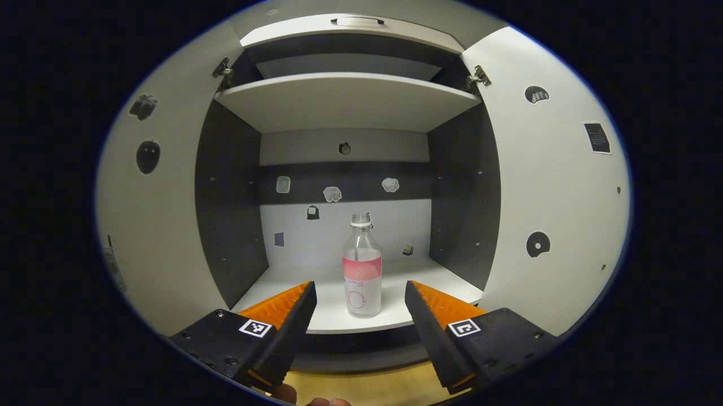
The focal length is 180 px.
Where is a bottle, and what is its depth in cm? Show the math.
Location: (362, 250)
Opposite edges: (342, 265), (381, 265)
Size in the image = 381 - 342 = 39 px
True size: about 5.4 cm
Distance = focal length * true size / size in the image = 180 * 5.4 / 39 = 24.9 cm
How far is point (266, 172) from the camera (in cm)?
43.1
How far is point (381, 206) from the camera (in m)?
0.474
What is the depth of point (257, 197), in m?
0.415
